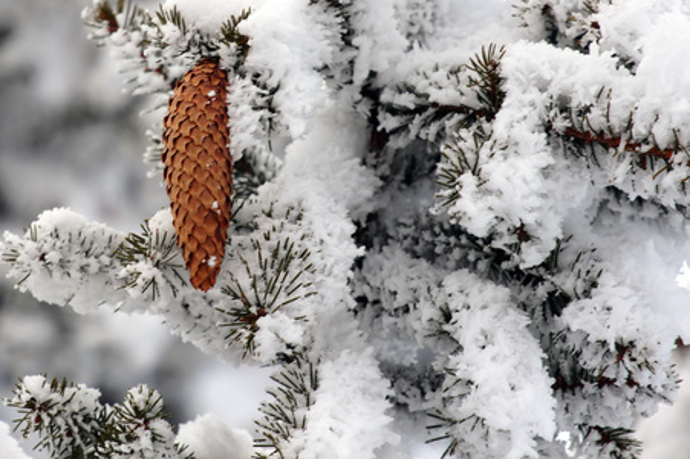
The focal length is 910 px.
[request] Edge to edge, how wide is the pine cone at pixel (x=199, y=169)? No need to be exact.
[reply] 3 centimeters.
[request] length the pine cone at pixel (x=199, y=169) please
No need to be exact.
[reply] 12 centimeters.
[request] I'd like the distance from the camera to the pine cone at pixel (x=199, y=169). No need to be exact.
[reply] 49 centimeters.
